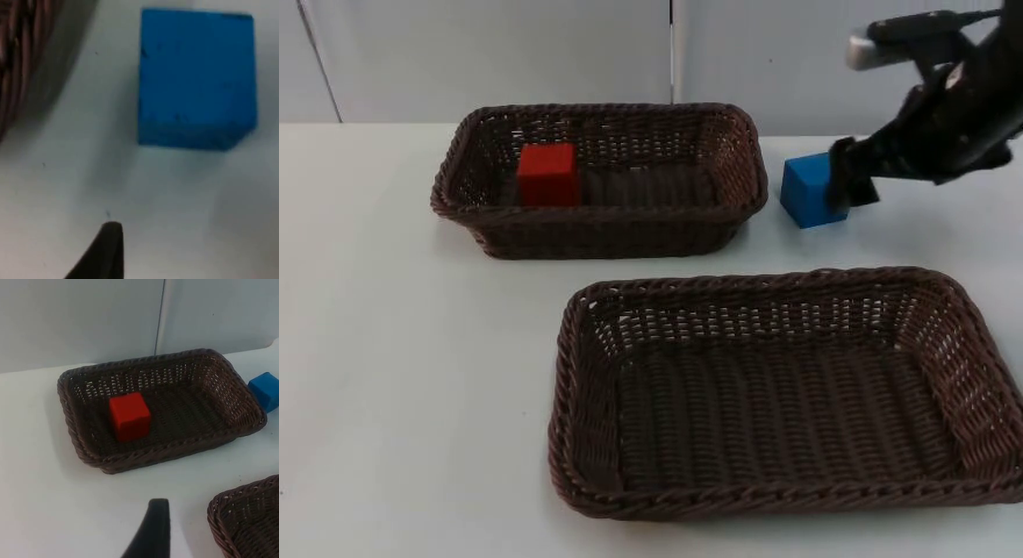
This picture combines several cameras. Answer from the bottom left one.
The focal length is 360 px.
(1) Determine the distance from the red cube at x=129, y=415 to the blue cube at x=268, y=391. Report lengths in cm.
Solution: 25.4
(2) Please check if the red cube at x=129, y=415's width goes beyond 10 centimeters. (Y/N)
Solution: N.
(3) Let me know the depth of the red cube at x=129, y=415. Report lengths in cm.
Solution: 51.7
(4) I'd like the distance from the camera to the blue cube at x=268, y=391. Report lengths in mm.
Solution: 610
